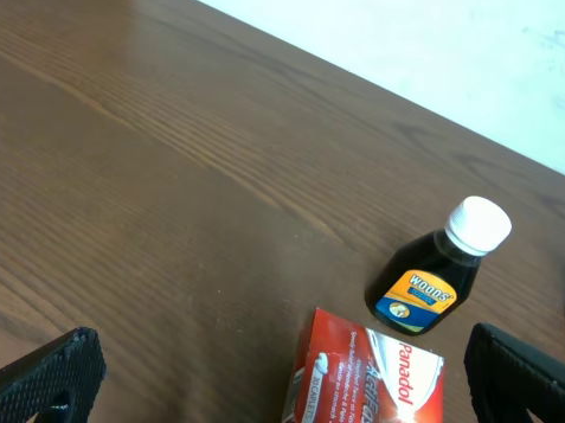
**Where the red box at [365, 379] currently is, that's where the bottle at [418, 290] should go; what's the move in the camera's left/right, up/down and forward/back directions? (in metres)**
Left 0.043 meters, down 0.042 meters, back 0.037 meters.

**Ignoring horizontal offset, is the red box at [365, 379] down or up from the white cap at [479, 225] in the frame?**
Down.

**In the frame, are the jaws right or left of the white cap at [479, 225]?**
Left.

